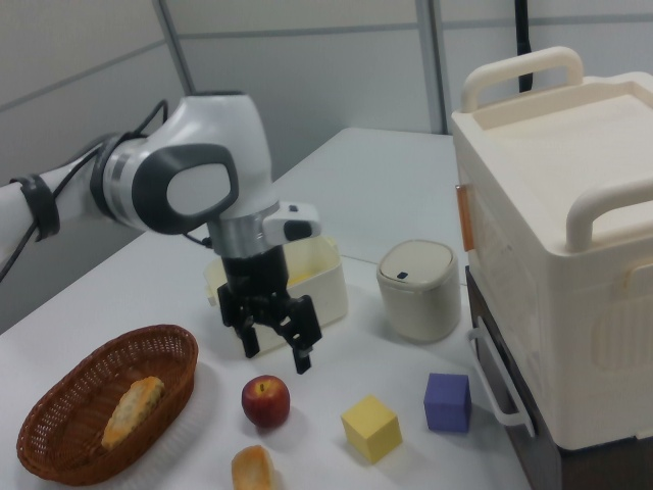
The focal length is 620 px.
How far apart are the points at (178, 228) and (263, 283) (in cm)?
13.7
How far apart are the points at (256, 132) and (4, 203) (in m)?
0.260
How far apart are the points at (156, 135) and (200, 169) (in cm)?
6.4
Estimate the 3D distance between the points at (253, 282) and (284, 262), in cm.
4.6
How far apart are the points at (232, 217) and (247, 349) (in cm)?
21.7
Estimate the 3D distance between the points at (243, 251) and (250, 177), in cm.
8.5
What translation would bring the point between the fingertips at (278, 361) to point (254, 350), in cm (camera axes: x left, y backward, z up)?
3.3, -2.6, 1.0
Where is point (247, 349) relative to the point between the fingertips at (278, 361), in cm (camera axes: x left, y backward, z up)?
4.2, -1.6, 1.3
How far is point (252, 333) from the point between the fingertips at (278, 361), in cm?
5.3
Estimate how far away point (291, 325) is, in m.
0.752
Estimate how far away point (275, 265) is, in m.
0.723
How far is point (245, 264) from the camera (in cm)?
70.8
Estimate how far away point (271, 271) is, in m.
0.721
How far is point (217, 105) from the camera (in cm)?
63.8
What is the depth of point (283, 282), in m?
0.737
